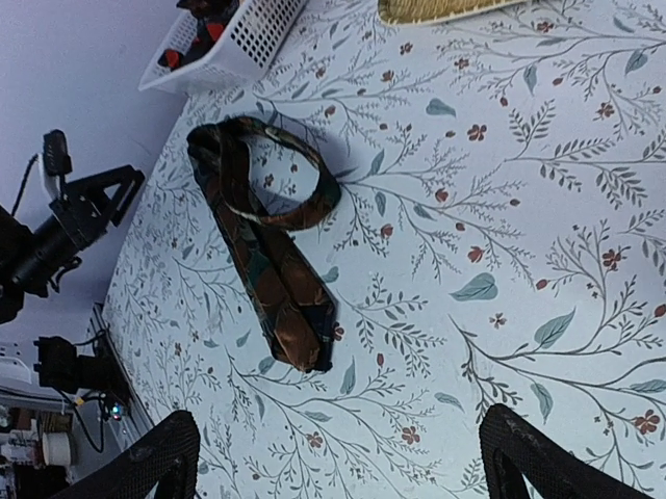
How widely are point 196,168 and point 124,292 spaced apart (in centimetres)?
30.1

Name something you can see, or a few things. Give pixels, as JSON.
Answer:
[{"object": "tie", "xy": [266, 250]}]

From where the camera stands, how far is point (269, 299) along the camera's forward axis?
0.33m

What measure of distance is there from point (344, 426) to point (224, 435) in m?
0.16

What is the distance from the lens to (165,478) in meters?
0.08

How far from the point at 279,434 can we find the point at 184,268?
270 mm

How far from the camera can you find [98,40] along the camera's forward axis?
20.32 inches

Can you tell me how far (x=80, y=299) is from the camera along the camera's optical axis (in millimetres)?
666

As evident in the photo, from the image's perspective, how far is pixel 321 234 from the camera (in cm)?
32.9

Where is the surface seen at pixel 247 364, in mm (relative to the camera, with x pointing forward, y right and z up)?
(341, -89, -119)

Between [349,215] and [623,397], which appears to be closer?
[623,397]

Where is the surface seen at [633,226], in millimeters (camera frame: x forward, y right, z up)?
(173, 192, 13)

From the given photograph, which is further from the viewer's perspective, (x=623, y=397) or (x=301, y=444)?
(x=301, y=444)

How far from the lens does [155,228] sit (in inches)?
22.05

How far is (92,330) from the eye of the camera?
0.67 m

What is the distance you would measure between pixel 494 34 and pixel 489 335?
0.27 m

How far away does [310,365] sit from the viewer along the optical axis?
0.925 ft

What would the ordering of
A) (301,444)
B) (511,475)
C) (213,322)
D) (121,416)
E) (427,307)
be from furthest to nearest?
(121,416), (213,322), (301,444), (427,307), (511,475)
